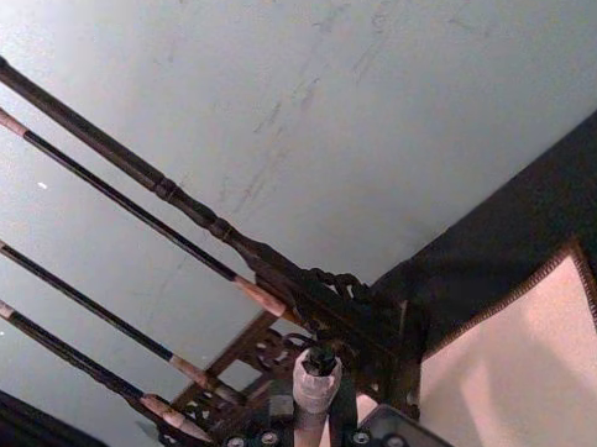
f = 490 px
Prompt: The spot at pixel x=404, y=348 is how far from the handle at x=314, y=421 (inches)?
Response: 7.4 in

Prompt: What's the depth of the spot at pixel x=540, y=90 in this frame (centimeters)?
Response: 34.4 cm

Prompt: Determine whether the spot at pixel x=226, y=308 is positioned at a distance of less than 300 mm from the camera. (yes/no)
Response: No

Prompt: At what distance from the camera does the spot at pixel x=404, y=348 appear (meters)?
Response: 0.325 m

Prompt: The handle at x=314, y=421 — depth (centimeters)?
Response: 15.0 cm

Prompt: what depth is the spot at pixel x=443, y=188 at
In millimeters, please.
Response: 414 mm

